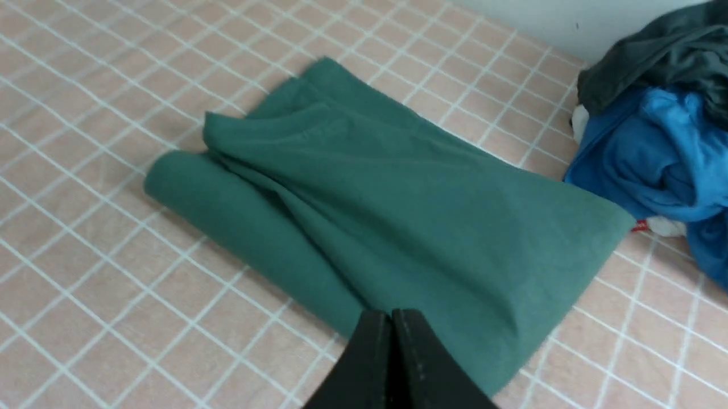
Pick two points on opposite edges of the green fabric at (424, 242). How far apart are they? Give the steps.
Actual span ≈ 34.1 cm
Endpoints: (204, 129), (565, 314)
Span in pixels = √((565 − 204)² + (314 − 129)²) = 406 px
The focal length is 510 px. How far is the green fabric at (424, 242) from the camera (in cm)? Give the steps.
Distance = focal length × actual span / span in pixels = 510 × 34.1 / 406 = 42.8 cm
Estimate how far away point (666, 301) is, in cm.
45.3
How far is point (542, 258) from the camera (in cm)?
41.2
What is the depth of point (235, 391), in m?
0.371
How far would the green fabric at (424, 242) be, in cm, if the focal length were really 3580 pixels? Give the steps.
Distance = focal length × actual span / span in pixels = 3580 × 34.1 / 406 = 300.7 cm
